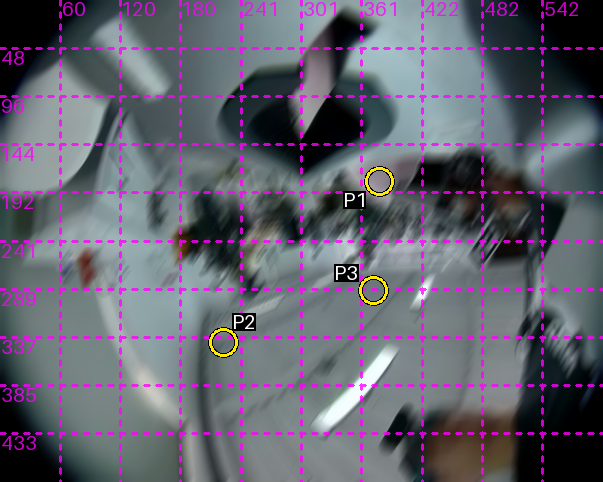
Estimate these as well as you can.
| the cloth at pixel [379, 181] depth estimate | 0.14 meters. |
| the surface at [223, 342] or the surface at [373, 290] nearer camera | The surface at [223, 342]. |
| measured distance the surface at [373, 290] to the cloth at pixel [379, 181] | 4.27 meters. |
